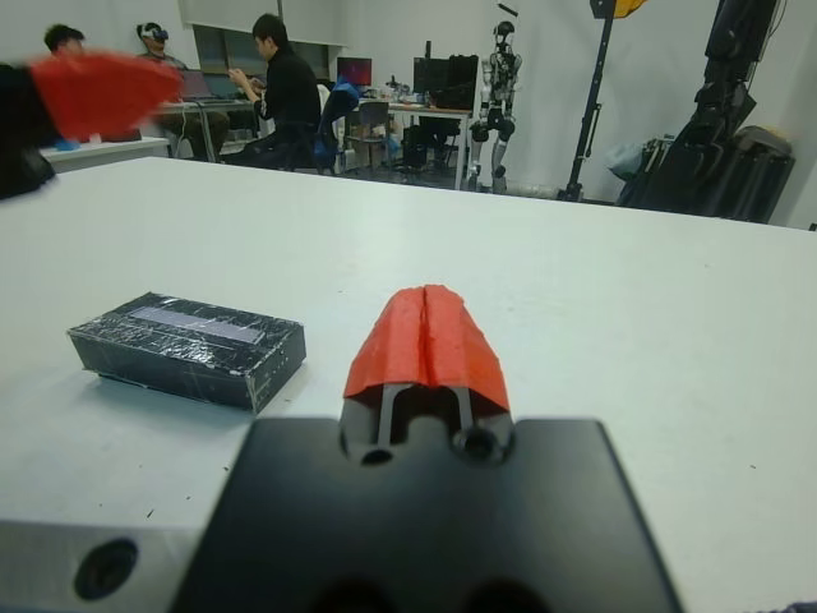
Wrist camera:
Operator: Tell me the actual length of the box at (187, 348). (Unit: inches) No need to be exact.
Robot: 5 in
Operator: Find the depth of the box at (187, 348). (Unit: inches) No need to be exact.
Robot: 8 in
